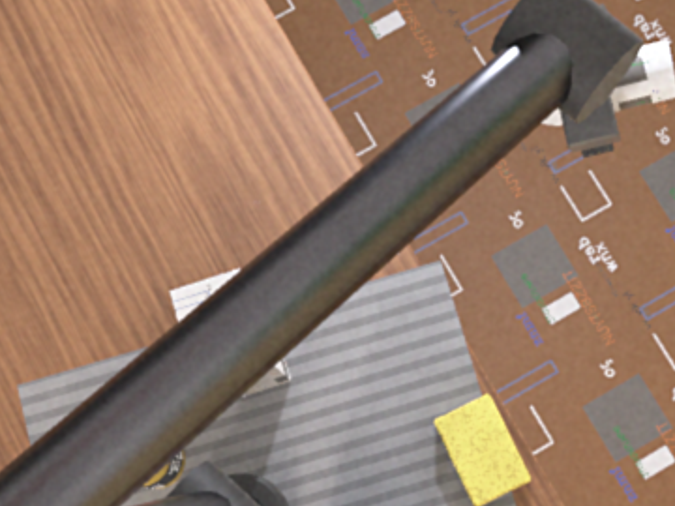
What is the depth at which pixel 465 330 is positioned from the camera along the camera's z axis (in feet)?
6.98

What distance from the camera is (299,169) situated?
4.275ft

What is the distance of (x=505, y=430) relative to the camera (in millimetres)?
1192

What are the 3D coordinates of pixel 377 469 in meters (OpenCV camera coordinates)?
(0.040, 0.216, 1.226)

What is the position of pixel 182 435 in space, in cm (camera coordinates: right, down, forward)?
(-7.9, 9.4, 64.0)

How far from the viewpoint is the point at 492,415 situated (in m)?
1.20

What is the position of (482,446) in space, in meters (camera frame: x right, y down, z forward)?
(0.141, 0.189, 1.190)

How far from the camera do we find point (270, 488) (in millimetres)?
1199

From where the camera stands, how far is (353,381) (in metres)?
1.25

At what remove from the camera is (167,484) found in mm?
1227

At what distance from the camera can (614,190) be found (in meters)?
2.16

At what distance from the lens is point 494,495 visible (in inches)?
46.41
